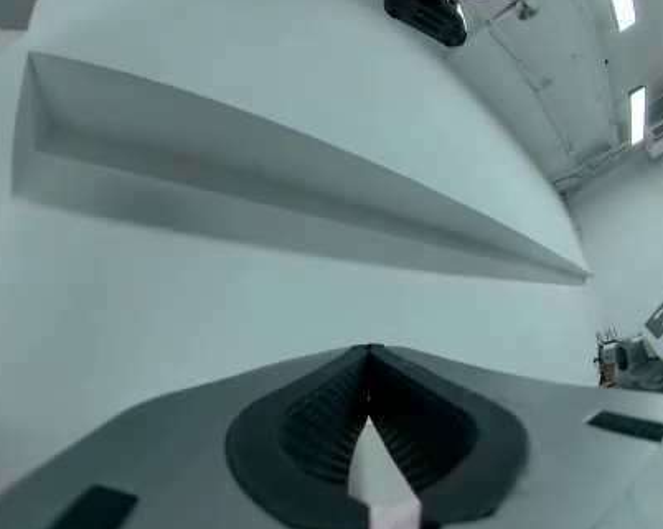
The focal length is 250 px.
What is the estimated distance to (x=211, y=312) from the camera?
381mm

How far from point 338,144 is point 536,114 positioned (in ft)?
9.567

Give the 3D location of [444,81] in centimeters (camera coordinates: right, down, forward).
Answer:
(59.9, -98.8, 104.2)

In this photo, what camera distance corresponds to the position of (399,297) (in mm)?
600

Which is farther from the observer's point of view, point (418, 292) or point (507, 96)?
point (507, 96)

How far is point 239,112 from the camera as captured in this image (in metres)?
0.324

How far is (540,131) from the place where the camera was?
2020mm

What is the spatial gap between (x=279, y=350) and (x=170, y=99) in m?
0.425

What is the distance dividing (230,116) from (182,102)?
7.4cm

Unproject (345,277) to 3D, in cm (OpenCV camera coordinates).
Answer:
(3.0, 2.9, 53.4)

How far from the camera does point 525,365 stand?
2.904 ft

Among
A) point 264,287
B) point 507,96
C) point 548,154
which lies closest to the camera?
point 264,287

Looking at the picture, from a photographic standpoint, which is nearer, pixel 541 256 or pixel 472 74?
pixel 541 256

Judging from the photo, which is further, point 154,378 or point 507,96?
point 507,96

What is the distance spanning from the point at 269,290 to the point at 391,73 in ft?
2.555

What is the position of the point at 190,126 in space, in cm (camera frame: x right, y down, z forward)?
(-23.2, -21.3, 33.9)

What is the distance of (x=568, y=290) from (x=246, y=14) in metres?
3.018

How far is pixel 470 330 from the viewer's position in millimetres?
727

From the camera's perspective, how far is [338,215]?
573mm

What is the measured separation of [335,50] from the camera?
0.517m

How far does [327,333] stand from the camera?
0.473 meters

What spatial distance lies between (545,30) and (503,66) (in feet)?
1.587

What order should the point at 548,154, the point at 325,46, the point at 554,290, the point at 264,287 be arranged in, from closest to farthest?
1. the point at 264,287
2. the point at 325,46
3. the point at 554,290
4. the point at 548,154
